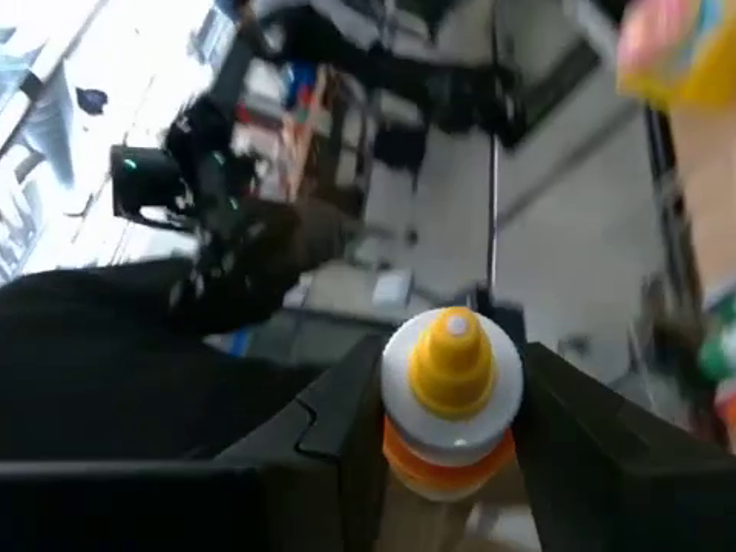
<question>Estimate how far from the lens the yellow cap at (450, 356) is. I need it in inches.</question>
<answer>about 3.1 in</answer>
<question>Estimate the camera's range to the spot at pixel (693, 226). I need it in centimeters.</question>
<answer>about 43.4 cm</answer>
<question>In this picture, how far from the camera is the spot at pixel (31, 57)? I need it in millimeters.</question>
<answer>about 3027 mm</answer>
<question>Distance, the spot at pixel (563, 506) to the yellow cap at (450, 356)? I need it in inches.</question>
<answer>about 1.1 in</answer>
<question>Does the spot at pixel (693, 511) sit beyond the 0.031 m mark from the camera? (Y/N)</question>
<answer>Y</answer>
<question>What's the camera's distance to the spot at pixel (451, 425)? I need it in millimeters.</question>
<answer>about 85 mm</answer>
